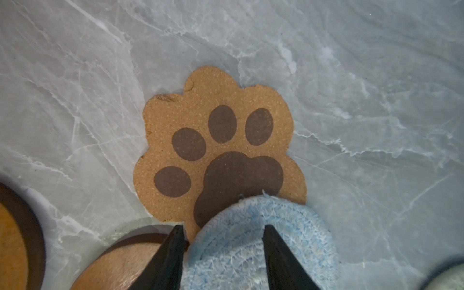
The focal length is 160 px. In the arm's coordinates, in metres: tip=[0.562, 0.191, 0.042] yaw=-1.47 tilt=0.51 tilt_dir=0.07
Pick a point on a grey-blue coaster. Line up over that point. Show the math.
Grey-blue coaster: at (250, 253)
Going straight down, the gripper lands at: (224, 225)
Offset right in the image ≈ 0.017 m
Offset up in the image ≈ -0.018 m
Image right, in the arm's axes = (cos(yaw), sin(yaw)) = (cos(-1.47), sin(-1.47)) = (0.101, -0.995)
Image up, in the arm's axes = (-sin(yaw), cos(yaw)) = (0.995, 0.101)
Move = offset right × image right + offset up × image up = 0.017 × (0.101, -0.995) + (-0.018) × (0.995, 0.101) = (-0.016, -0.019) m
Goal = tip + move = (0.562, 0.191) + (-0.016, -0.019) = (0.546, 0.172) m
Distance to move = √((-0.016)² + (-0.019)²) = 0.025 m
Already lined up (within 0.02 m)? 0.025 ≥ 0.02, so no
